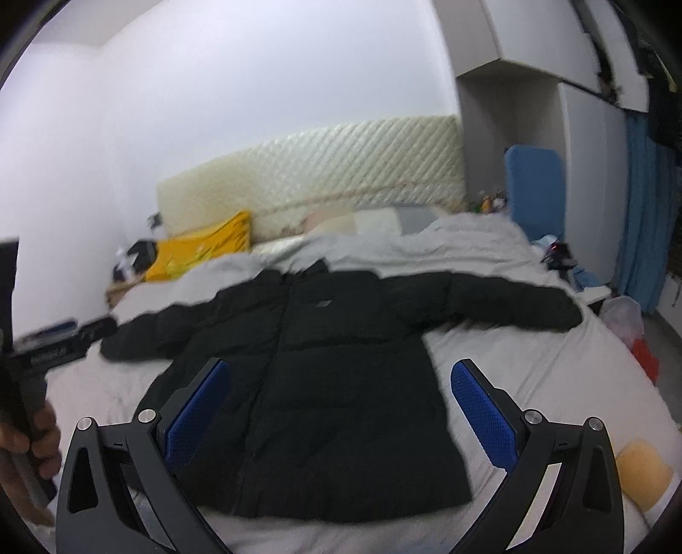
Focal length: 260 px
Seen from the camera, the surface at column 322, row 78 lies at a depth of 1018mm.
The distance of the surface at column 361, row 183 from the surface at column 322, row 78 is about 614mm.
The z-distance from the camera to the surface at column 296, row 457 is 257mm.
